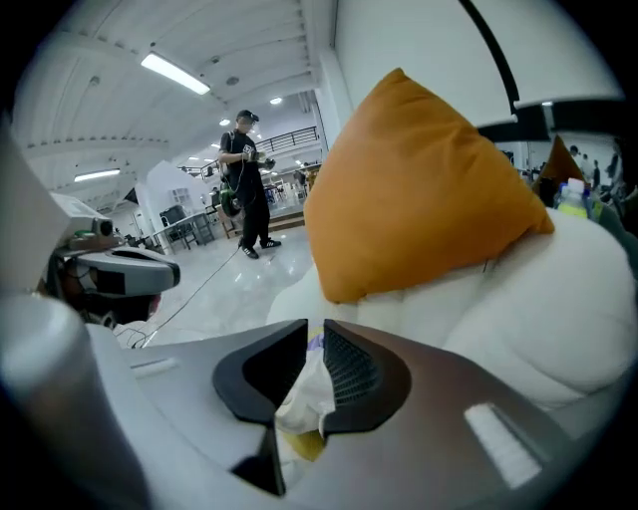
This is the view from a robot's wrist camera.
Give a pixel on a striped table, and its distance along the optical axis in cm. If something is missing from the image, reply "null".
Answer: null
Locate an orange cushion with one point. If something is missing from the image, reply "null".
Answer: 420,189
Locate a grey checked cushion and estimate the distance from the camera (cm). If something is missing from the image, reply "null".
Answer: null
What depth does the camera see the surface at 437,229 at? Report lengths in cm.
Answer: 17.4
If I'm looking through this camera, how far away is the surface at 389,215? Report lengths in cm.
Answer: 22.2
